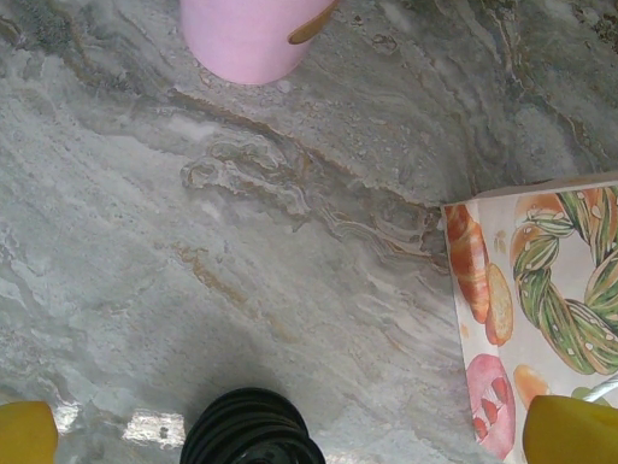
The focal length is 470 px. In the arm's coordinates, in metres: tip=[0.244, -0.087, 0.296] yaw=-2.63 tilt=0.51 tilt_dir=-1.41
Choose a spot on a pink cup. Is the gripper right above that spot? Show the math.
Pink cup: pixel (252, 23)
Spot straight below the gripper: (218, 303)
Offset right in the picture ~ 0.014 m
Offset up in the picture ~ 0.170 m
Picture right, in the arm's axes = (cos(yaw), sin(yaw)) = (cos(-2.63), sin(-2.63)) = (-0.872, -0.490)
Picture up, in the arm's axes = (-sin(yaw), cos(yaw)) = (0.490, -0.872)
Move = offset right * picture right + offset up * picture up = 0.014 * (-0.872, -0.490) + 0.170 * (0.490, -0.872) = (0.071, -0.155) m
Target = tip + move = (0.244, -0.087) + (0.071, -0.155) = (0.315, -0.242) m
Distance to move = sqrt(0.071**2 + (-0.155)**2) = 0.170 m
Lined up (within 0.02 m)? 0.170 >= 0.02, so no
